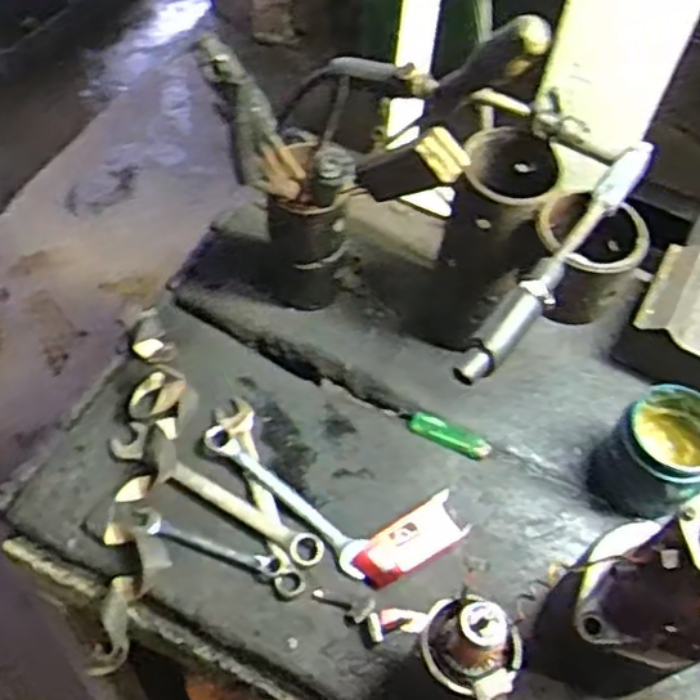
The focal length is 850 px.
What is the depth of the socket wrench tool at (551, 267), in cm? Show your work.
Edge pixels: (651, 145), (462, 383)
Real size across the view: about 23.8 cm
Apparent size = sqrt((651 - 462)^2 + (383 - 145)^2) = 304 px
Depth = focal length * real size / apparent size = 850 * 23.8 / 304 = 66.5 cm
